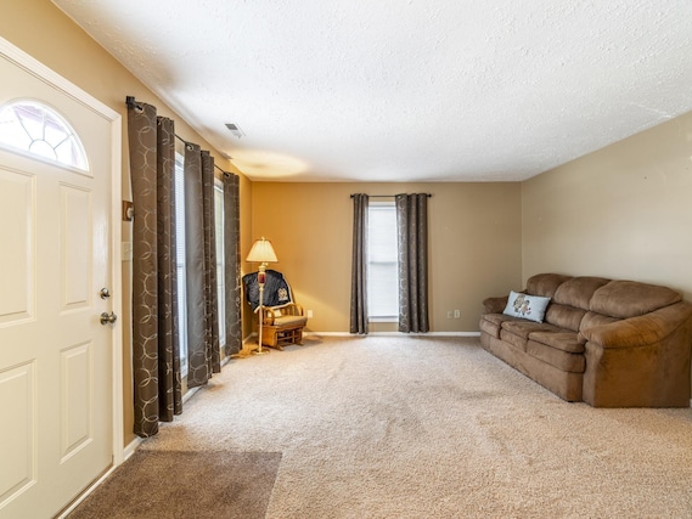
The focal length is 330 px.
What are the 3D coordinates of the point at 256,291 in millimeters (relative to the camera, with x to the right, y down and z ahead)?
(-1238, 438, 4655)

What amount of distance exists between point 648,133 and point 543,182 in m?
1.66

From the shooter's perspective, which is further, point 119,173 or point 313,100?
point 313,100

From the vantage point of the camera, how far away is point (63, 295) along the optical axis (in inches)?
66.2

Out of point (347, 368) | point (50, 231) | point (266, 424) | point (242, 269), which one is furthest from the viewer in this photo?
point (242, 269)

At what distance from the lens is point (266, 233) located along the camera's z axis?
527cm

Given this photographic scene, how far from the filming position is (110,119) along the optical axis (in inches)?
79.1

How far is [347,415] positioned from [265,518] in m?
1.11

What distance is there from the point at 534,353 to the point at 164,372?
326 centimetres

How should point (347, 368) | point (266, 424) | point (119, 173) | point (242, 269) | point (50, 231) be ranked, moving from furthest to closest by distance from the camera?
point (242, 269) → point (347, 368) → point (266, 424) → point (119, 173) → point (50, 231)

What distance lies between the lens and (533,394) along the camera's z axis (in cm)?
296

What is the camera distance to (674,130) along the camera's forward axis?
277 centimetres

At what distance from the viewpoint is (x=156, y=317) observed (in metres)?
2.25

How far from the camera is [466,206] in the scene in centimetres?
521

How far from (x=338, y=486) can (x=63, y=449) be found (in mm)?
1382

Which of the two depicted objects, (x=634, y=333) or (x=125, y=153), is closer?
(x=125, y=153)

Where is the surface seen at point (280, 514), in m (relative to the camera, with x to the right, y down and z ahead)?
(-0.31, 1.24, 1.62)

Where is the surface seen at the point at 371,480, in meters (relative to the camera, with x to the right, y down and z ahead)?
(0.15, 1.23, 1.84)

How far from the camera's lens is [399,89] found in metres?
2.35

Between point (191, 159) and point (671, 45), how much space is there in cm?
344

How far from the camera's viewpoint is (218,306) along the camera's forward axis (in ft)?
12.2

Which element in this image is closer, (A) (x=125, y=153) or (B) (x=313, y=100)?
(A) (x=125, y=153)

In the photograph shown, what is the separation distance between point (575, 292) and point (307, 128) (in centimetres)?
334
